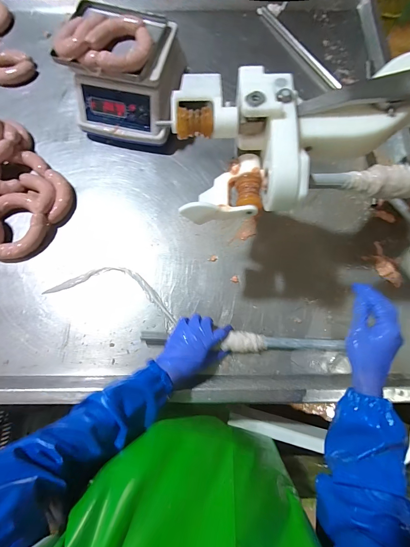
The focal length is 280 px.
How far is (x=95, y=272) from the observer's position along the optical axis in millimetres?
625

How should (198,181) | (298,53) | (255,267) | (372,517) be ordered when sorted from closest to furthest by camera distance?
(372,517) → (255,267) → (198,181) → (298,53)

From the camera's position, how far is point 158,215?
667mm

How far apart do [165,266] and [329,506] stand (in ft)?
1.593

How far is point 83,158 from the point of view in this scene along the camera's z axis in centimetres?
71.3

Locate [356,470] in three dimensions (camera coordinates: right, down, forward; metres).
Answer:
(0.193, 0.251, 0.352)

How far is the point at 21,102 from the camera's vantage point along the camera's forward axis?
761mm

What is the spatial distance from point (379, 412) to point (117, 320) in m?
0.480

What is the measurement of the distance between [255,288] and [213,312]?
0.343 ft

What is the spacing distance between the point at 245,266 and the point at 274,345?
18.1 centimetres

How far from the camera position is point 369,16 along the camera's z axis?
2.681 ft

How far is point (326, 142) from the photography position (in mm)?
389

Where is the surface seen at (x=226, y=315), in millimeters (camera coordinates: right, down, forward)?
(47, 89, 594)

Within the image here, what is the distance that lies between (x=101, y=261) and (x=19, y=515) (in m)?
0.474

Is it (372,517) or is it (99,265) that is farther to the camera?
(99,265)

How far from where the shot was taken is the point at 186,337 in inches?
20.75

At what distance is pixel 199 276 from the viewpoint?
2.030 ft

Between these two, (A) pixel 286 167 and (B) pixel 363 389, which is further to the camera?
(B) pixel 363 389

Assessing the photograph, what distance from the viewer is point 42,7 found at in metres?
0.871

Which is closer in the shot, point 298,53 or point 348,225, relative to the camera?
point 348,225

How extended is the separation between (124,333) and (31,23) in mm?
988

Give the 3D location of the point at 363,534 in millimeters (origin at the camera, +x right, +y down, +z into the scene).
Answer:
(183, 300, 318)

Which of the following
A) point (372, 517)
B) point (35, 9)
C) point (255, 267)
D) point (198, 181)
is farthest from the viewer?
point (35, 9)
